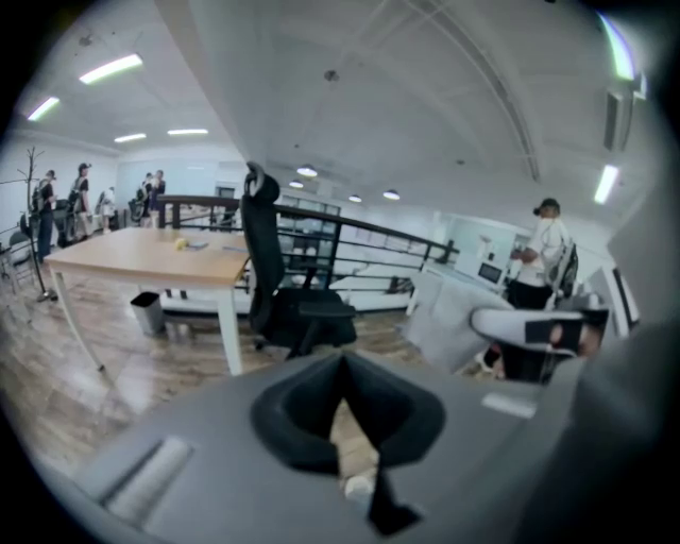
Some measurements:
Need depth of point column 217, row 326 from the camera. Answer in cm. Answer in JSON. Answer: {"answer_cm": 108.7}
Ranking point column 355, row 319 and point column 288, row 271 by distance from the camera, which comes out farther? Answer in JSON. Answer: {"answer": "point column 355, row 319"}
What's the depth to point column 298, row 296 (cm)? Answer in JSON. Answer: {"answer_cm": 101.4}
